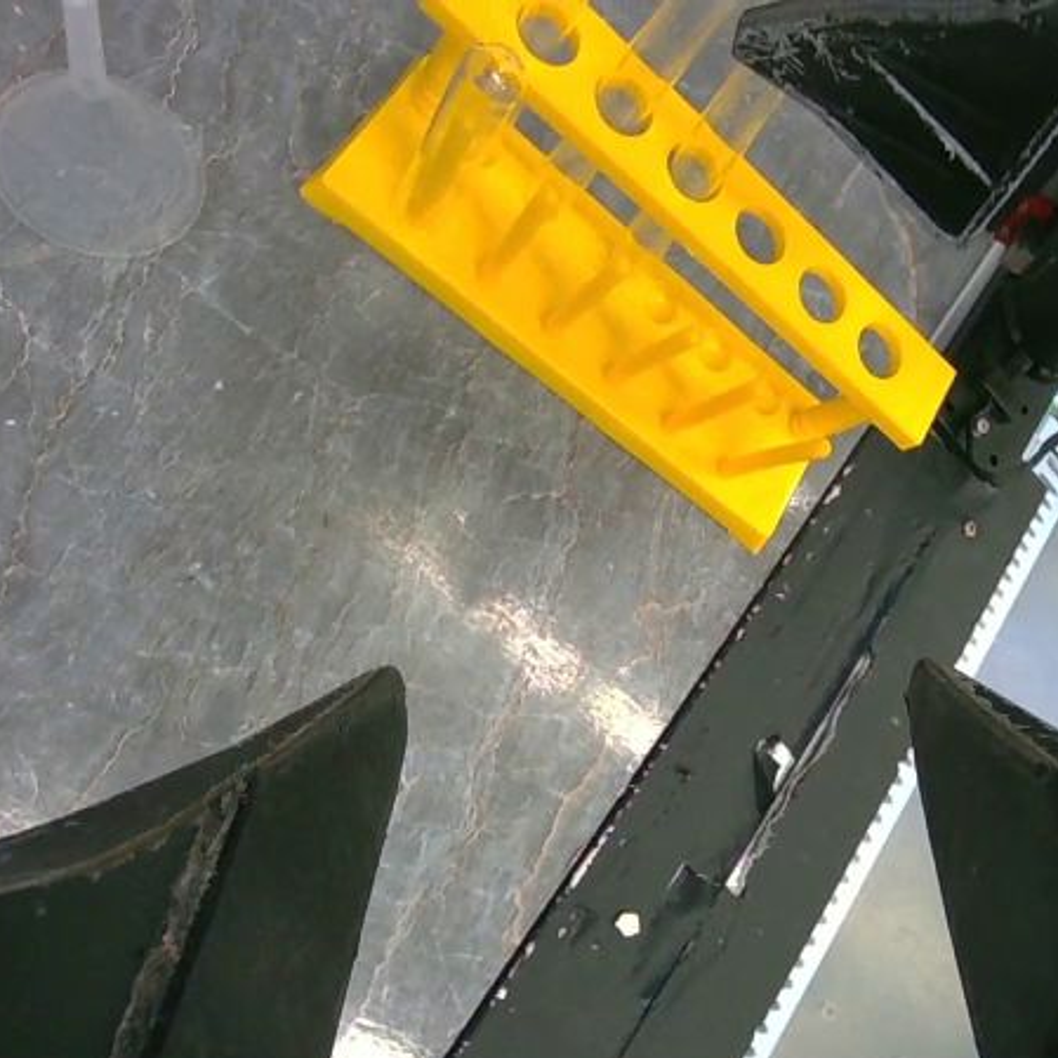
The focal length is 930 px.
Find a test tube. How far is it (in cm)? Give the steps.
Position in the image: (481, 95)
Endpoints: (431, 121), (483, 147)
Span in the image = sqrt((483 - 431)**2 + (147 - 121)**2) = 58 px
Physical span ~ 1.8 cm
Distance = focal length * physical span / span in the image = 930 * 1.8 / 58 = 28.9 cm
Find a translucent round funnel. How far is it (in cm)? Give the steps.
Position in the image: (90, 159)
Endpoints: (7, 201), (149, 99)
Span in the image = sqrt((149 - 7)**2 + (201 - 99)**2) = 175 px
Physical span ~ 5.9 cm
Distance = focal length * physical span / span in the image = 930 * 5.9 / 175 = 31.4 cm
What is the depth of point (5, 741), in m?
0.285
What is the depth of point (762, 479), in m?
0.409
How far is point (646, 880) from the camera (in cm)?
38.5
